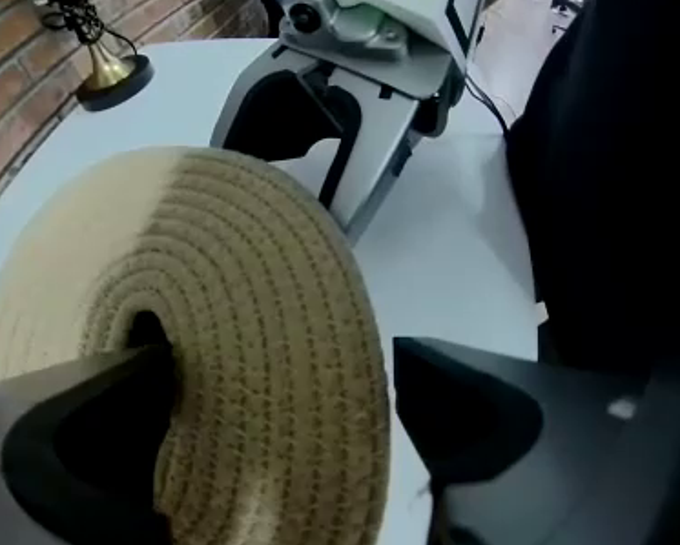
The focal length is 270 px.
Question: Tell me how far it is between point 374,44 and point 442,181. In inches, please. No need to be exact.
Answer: About 6 inches.

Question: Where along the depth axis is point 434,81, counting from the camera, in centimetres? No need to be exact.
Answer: About 10 centimetres.

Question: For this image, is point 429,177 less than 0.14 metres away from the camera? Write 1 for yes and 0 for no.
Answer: 0

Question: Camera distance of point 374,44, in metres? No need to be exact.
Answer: About 0.10 metres.

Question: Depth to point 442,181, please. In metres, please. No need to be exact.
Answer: About 0.24 metres.

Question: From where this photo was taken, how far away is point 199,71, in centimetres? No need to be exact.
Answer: About 29 centimetres.

